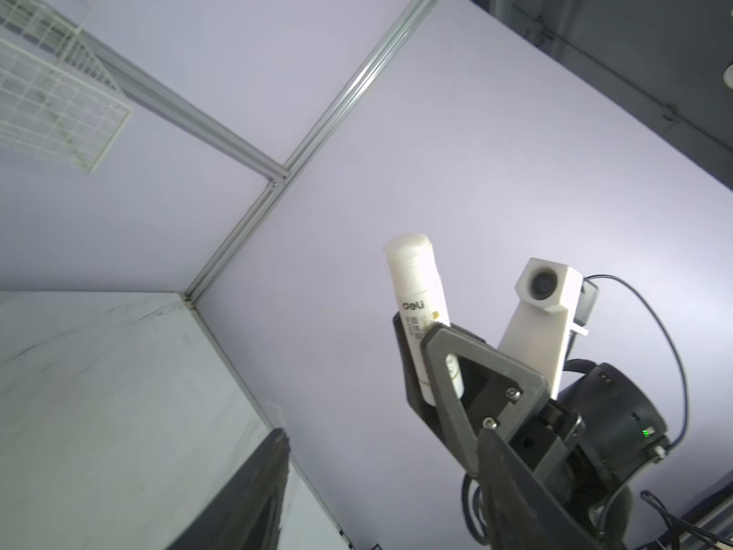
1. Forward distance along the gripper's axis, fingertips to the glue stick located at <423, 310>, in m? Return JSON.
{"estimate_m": 0.072}
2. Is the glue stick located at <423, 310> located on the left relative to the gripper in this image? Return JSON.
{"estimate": false}
